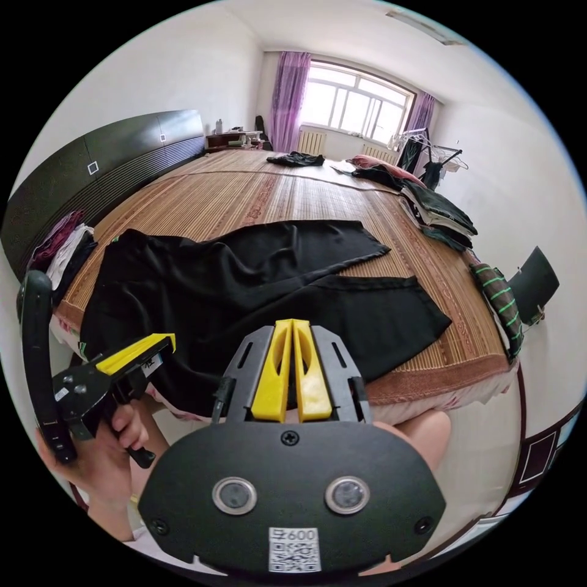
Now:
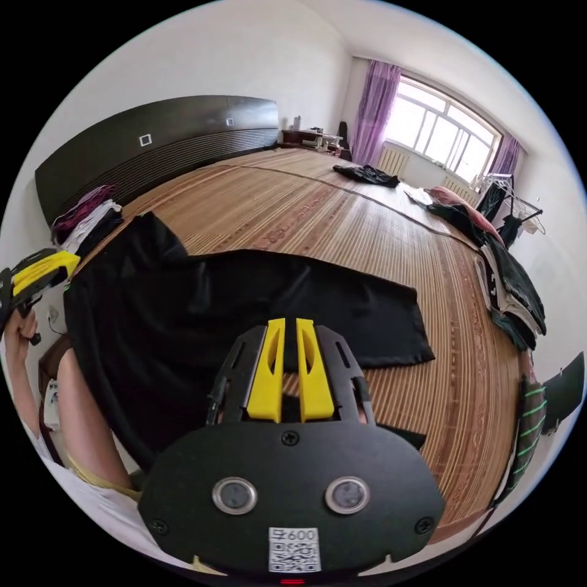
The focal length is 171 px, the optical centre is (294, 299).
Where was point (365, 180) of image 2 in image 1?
[297, 164]
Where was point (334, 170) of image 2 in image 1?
[268, 161]
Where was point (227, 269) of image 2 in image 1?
[234, 239]
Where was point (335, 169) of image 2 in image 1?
[269, 160]
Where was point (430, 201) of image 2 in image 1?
[353, 168]
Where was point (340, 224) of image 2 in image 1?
[294, 198]
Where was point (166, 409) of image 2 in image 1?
[241, 331]
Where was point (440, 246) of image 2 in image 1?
[369, 198]
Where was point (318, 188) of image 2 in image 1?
[264, 177]
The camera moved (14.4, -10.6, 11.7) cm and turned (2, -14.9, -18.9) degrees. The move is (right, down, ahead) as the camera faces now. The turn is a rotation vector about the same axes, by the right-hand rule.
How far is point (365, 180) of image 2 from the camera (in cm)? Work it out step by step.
Same point in image 1: (297, 164)
Lens distortion: too large to triangulate
Estimated depth: about 78.3 cm
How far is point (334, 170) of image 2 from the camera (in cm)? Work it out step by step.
Same point in image 1: (268, 161)
Lens distortion: too large to triangulate
Estimated depth: about 85.7 cm
